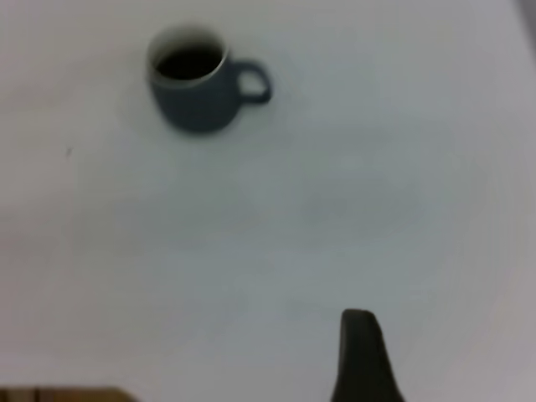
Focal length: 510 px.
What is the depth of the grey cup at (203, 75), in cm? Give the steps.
Real size ≈ 11.2 cm
Edge pixels: (176, 28), (230, 121)
Size in pixels = sqrt((230 - 176)^2 + (121 - 28)^2) = 108 px
Depth = focal length * real size / size in pixels = 510 * 11.2 / 108 = 52.9 cm
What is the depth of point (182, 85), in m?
0.481
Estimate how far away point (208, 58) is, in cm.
53.9
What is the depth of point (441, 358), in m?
0.443
